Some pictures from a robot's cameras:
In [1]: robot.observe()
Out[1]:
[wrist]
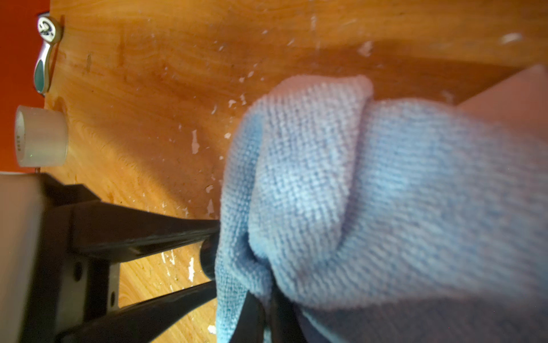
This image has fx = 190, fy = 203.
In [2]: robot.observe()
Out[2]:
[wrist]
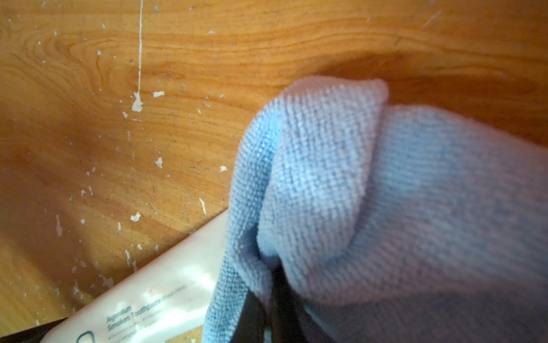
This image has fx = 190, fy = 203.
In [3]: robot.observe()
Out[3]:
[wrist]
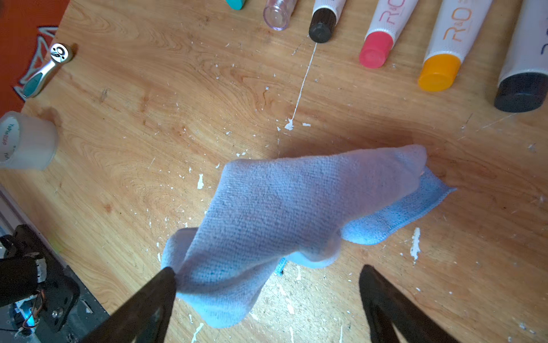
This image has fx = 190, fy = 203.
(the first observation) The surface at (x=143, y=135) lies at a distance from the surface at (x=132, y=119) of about 1.2 inches.
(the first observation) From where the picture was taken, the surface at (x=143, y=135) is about 8.2 inches away.
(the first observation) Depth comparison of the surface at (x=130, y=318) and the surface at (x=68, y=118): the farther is the surface at (x=68, y=118).
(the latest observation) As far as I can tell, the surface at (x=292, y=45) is 9.9 inches from the camera.
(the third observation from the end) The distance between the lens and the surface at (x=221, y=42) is 5.9 inches.
